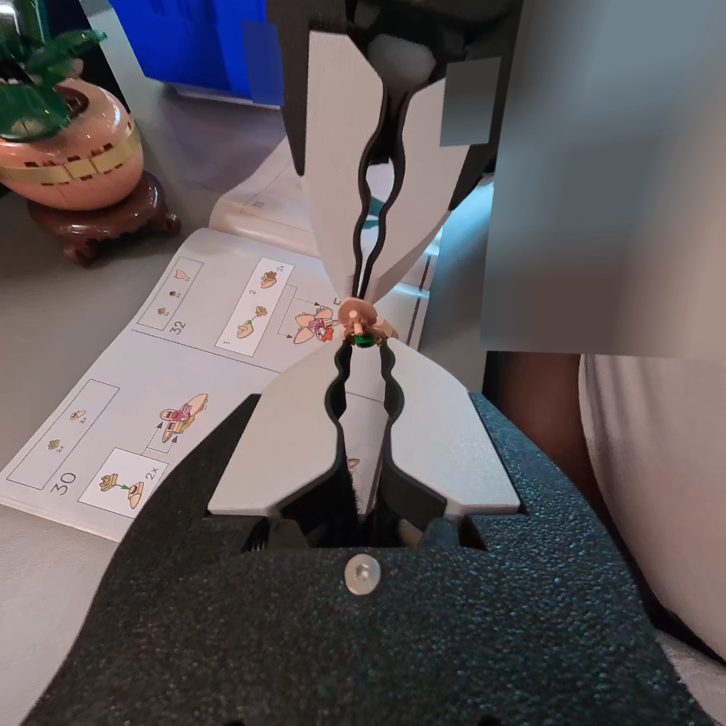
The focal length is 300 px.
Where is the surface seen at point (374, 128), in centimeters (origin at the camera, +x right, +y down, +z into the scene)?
(0.4, -8.4, 10.9)

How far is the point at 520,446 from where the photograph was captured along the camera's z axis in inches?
3.00

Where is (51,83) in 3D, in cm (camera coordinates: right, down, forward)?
(-16.2, -14.5, 15.8)

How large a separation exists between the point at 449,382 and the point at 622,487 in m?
0.112

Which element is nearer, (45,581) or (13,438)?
(45,581)

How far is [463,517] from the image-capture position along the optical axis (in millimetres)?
62

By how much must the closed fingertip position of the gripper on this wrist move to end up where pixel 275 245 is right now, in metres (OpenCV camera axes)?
(-0.067, -0.081, 0.090)

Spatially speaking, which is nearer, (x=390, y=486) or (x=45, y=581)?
(x=390, y=486)

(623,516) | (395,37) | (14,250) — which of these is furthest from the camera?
(14,250)

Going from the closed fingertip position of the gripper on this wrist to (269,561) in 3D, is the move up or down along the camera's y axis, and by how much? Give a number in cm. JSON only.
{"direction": "down", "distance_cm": 4.2}

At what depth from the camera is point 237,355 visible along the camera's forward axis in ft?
0.611

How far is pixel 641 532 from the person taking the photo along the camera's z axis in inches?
5.09

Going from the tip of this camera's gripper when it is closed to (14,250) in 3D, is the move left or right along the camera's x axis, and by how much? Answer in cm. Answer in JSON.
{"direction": "left", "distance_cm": 23.6}

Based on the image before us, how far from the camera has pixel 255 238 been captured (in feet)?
0.770

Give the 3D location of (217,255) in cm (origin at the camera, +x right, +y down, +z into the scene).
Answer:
(-10.5, -7.7, 21.9)

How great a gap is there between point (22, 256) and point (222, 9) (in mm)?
268

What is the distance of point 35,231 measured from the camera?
0.707 feet

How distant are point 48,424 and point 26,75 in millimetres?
177

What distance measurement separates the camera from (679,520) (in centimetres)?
11.7

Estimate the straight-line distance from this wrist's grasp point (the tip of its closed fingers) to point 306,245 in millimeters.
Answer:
128

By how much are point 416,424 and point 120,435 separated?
0.525 ft

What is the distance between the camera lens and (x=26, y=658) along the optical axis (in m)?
0.116

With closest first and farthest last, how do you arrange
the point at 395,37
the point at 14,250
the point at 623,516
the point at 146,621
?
the point at 146,621
the point at 395,37
the point at 623,516
the point at 14,250

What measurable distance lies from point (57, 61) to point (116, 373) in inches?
5.98

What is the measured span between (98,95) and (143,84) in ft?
0.740

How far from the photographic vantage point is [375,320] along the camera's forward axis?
133mm
